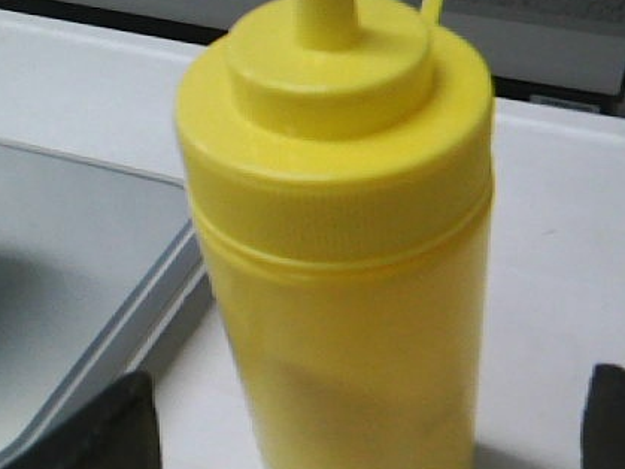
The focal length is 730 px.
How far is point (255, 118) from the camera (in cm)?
12.7
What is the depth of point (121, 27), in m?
0.498
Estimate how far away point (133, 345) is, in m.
0.267
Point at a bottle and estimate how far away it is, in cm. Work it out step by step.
Pixel: (345, 300)
Opposite edges: (199, 238), (490, 238)
Apparent span = 490 - 199 = 291 px
Actual span ~ 5.7 cm
Depth = focal length * actual span / apparent span = 730 * 5.7 / 291 = 14.3 cm
